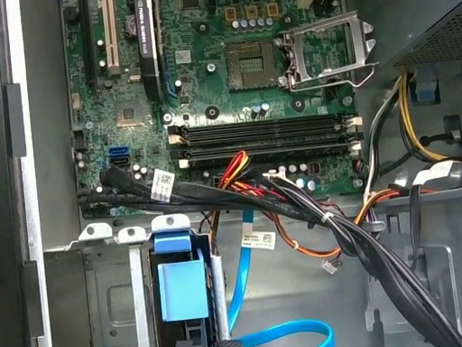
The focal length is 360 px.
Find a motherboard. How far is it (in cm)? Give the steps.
Pixel: (180, 87)
Endpoints: (69, 97), (354, 97)
Apparent size = 354 - 69 = 285 px
Actual size ≈ 24.3 cm
Distance = focal length * actual size / apparent size = 360 * 24.3 / 285 = 30.7 cm
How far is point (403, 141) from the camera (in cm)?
28.8
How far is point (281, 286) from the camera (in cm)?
31.9
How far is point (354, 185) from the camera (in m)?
0.30
